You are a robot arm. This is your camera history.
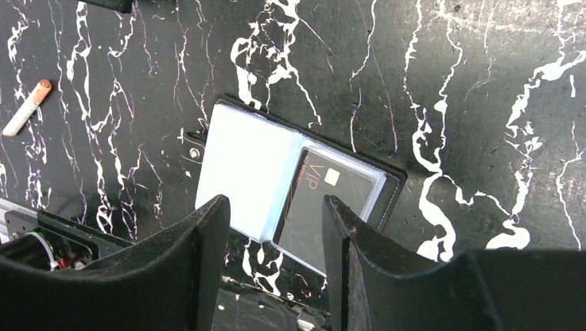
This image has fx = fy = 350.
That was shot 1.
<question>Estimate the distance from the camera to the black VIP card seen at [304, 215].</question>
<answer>Around 10.1in.</answer>
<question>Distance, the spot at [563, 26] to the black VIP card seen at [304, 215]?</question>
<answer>Around 7.4in.</answer>
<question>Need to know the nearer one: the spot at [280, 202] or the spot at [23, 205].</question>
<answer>The spot at [280, 202].</answer>
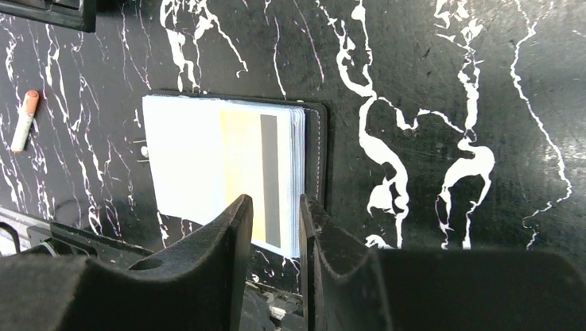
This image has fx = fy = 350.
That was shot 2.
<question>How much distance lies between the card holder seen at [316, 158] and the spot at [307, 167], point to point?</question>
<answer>Around 0.3in.</answer>
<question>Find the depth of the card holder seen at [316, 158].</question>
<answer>Around 8.1in.</answer>
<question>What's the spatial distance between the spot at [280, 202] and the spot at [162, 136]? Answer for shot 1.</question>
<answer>Around 5.4in.</answer>
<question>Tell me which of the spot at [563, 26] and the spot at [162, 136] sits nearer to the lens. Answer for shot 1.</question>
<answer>The spot at [563, 26].</answer>
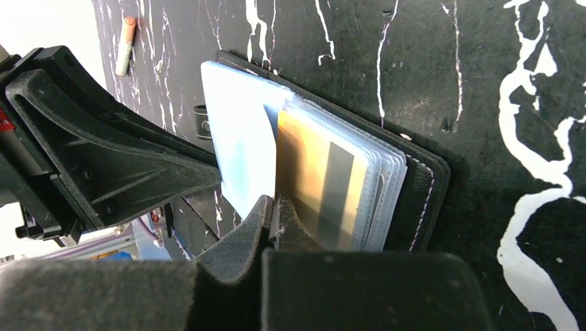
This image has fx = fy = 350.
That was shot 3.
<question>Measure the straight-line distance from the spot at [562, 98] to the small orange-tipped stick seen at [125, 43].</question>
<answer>Around 17.0in.</answer>
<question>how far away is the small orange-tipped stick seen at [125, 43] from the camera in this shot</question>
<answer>Around 15.7in.</answer>
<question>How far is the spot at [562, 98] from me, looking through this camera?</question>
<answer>Around 3.0in.</answer>
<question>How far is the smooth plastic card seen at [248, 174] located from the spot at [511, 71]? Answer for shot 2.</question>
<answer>Around 5.9in.</answer>
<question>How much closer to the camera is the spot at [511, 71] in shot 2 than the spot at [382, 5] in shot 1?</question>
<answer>2.6in.</answer>
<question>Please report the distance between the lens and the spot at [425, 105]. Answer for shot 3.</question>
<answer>Around 4.1in.</answer>
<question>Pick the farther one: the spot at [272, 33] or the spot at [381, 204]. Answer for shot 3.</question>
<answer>The spot at [272, 33].</answer>
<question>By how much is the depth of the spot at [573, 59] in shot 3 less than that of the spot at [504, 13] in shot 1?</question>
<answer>4.3in.</answer>
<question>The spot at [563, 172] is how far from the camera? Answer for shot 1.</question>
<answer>Around 7.4in.</answer>
